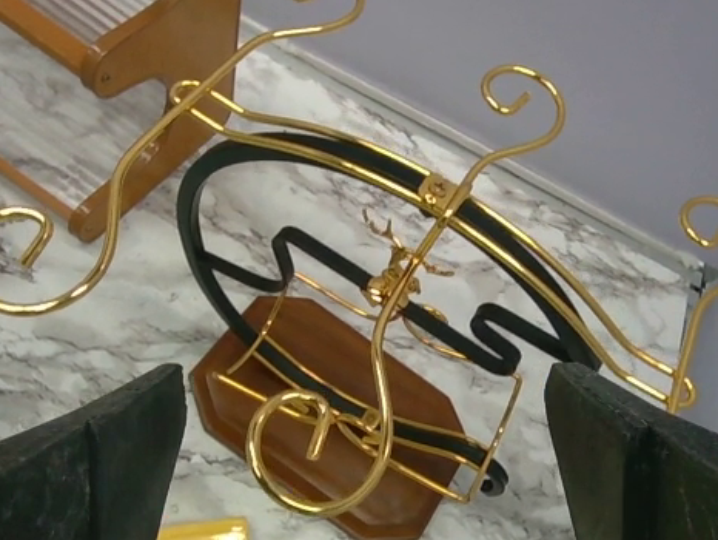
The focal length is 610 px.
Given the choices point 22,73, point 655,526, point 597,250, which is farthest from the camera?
point 597,250

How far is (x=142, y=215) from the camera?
1.747 feet

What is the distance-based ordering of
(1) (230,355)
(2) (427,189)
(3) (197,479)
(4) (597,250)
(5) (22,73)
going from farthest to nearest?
(4) (597,250)
(5) (22,73)
(1) (230,355)
(3) (197,479)
(2) (427,189)

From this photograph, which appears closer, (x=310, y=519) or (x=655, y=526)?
(x=655, y=526)

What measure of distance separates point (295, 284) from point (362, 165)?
0.976ft

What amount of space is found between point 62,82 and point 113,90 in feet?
0.672

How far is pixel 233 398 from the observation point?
1.515ft

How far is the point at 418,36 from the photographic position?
23.97 inches

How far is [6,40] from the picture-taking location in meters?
0.582

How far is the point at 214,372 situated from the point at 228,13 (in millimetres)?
274

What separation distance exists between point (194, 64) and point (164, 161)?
92 millimetres

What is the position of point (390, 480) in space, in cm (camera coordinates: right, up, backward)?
(2.4, -16.3, -46.2)

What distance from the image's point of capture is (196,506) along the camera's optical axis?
0.435 m

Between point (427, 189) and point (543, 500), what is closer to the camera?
point (427, 189)

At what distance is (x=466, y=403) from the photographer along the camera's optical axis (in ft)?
1.707

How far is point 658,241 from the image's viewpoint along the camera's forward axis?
671 mm

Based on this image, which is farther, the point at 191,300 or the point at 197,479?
the point at 191,300

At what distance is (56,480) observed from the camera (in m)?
0.091

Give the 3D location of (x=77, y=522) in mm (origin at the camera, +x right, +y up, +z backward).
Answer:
(-45, -40, -97)

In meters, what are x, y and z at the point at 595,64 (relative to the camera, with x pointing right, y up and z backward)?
(0.218, 0.189, -0.553)

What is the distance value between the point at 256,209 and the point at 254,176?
0.036m

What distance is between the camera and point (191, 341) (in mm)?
491

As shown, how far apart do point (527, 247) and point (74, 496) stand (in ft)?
0.643
